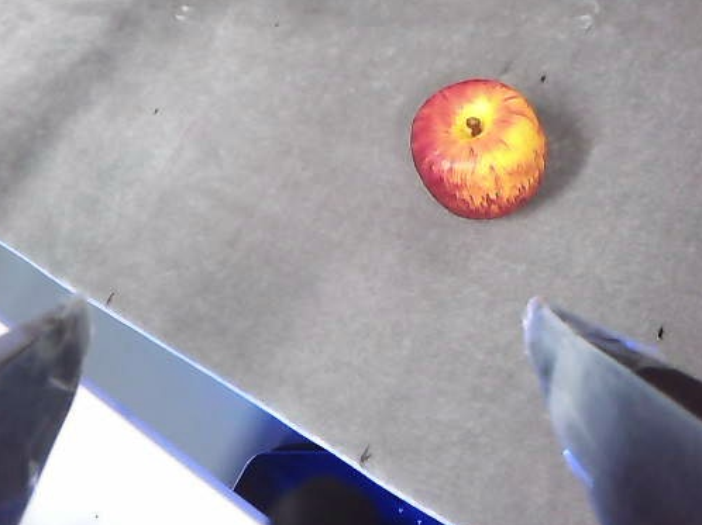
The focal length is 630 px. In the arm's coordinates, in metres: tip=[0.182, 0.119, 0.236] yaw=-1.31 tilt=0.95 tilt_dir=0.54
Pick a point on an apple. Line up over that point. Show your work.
Apple: at (478, 147)
Spot straight below the gripper: (473, 463)
Offset right in the image ≈ 0.029 m
Offset up in the image ≈ 0.139 m
Image right, in the arm's axes = (cos(yaw), sin(yaw)) = (cos(-1.31), sin(-1.31)) = (0.258, -0.966)
Image up, in the arm's axes = (-sin(yaw), cos(yaw)) = (0.966, 0.258)
Move = offset right × image right + offset up × image up = 0.029 × (0.258, -0.966) + 0.139 × (0.966, 0.258) = (0.142, 0.008) m
Target = tip + move = (0.182, 0.119) + (0.142, 0.008) = (0.324, 0.127) m
Distance to move = √(0.142² + 0.008²) = 0.142 m
Already lined up (within 0.02 m)? 0.142 ≥ 0.02, so no
